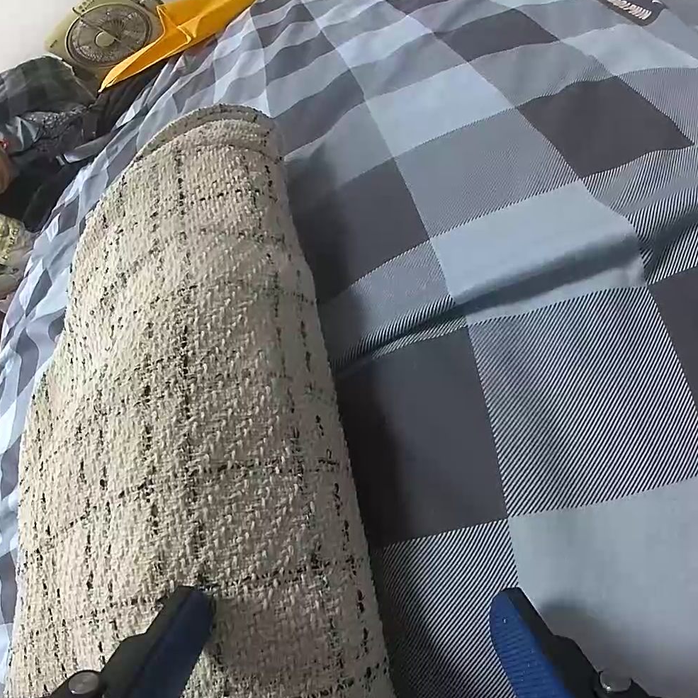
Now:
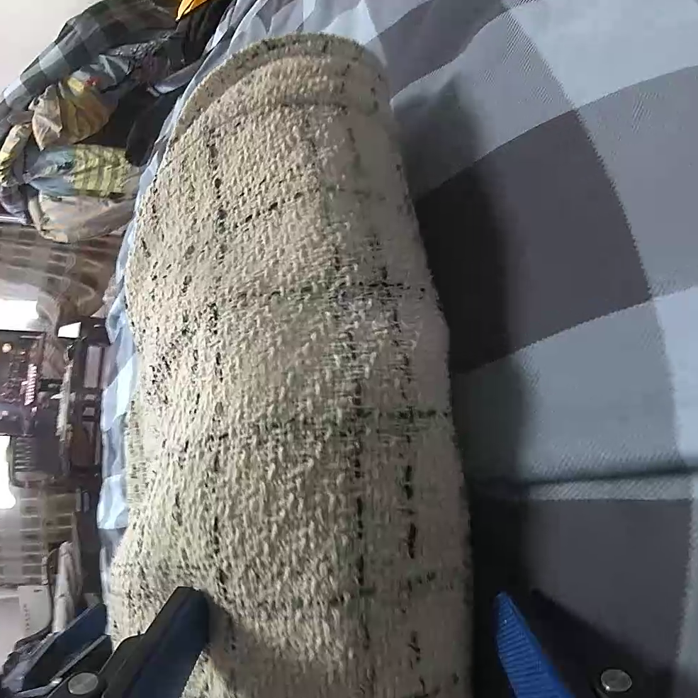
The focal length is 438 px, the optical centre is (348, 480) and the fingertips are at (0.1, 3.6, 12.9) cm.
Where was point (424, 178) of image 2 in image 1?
[299, 205]
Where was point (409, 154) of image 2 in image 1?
[291, 192]
